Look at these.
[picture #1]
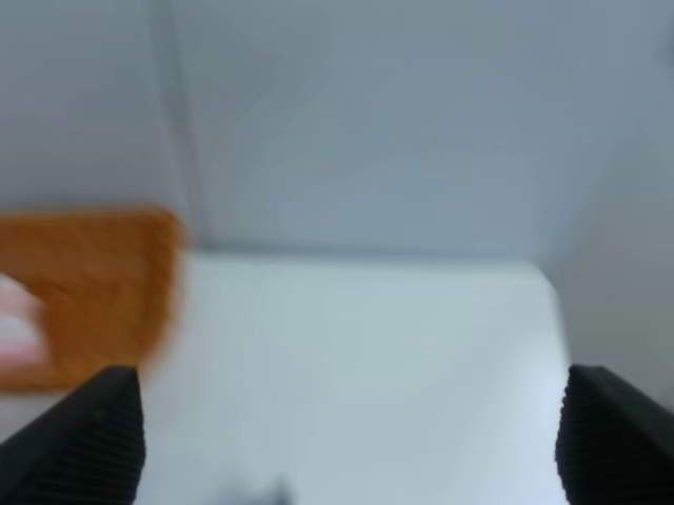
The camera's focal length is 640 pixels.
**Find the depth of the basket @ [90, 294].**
67.0cm.

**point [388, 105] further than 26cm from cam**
Yes.

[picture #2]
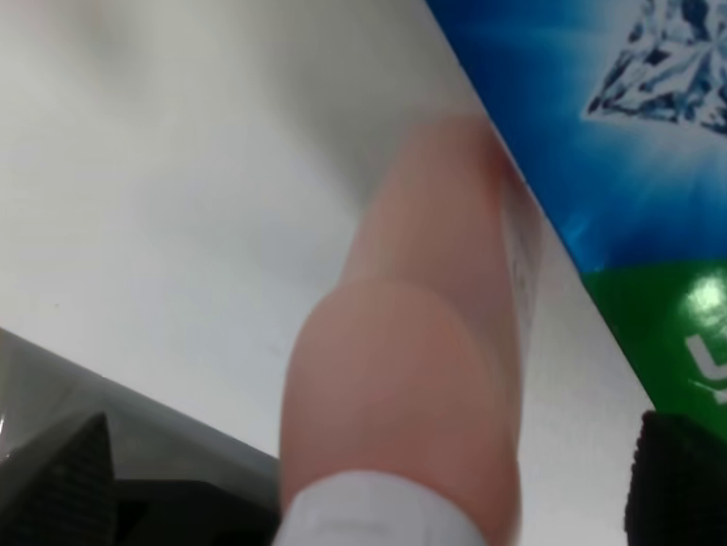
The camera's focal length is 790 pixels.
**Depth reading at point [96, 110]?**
18.5cm.

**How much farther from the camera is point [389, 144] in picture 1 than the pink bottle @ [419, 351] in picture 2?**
49.5cm.

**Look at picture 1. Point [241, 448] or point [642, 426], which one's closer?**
Point [642, 426].

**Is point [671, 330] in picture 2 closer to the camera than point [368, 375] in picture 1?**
Yes.

